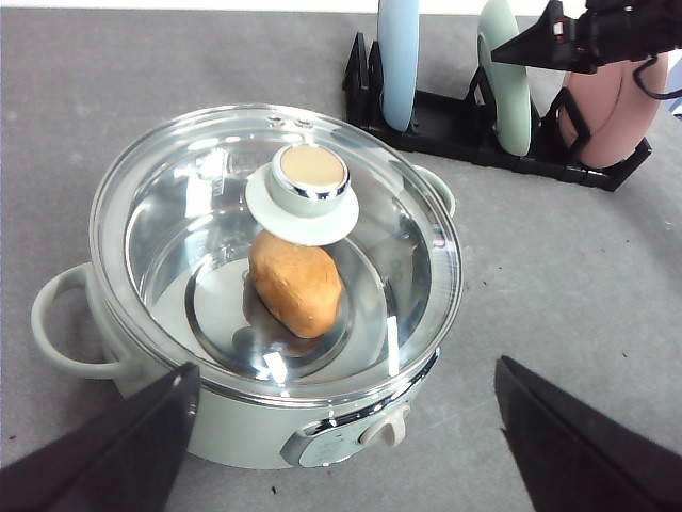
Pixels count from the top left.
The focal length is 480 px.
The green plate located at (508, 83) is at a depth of 57.7 cm.
